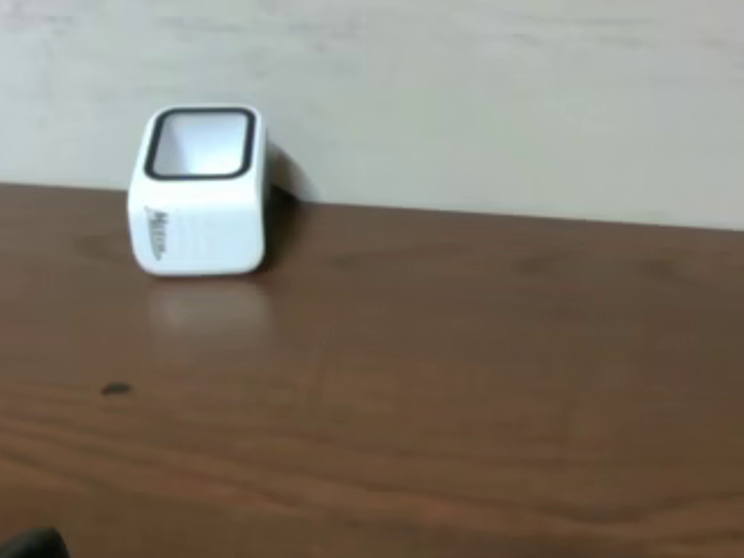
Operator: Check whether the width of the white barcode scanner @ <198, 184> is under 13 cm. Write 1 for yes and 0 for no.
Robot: 1
